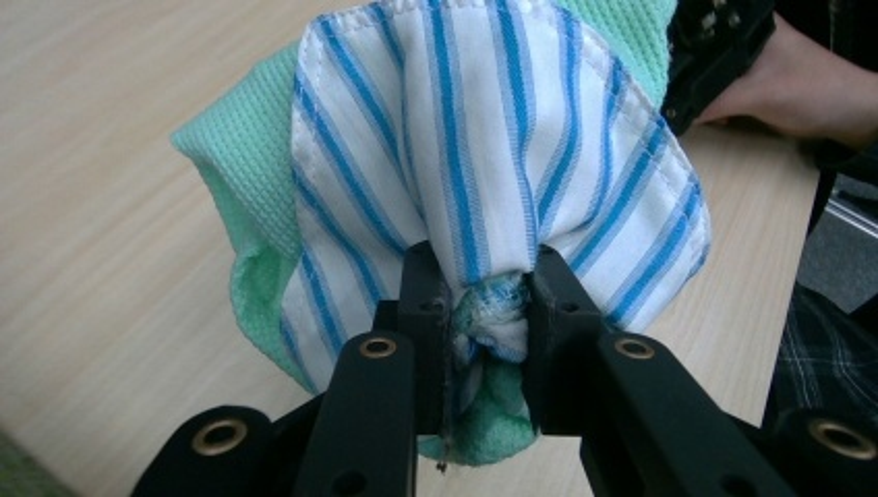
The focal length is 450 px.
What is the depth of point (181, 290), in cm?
24.5
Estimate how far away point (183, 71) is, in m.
0.313
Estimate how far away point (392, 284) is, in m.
0.110
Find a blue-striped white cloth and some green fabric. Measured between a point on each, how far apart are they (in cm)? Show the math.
Blue-striped white cloth: at (485, 143), depth ≈ 8.7 cm
Green fabric: at (232, 139), depth ≈ 10.5 cm
Offset in the image plane ≈ 5.8 cm
Depth offset = 10.5 − 8.7 = 1.8 cm
Distance = √(offset in the image plane² + depth offset²) = √(5.8² + 1.8²) = 6.1 cm
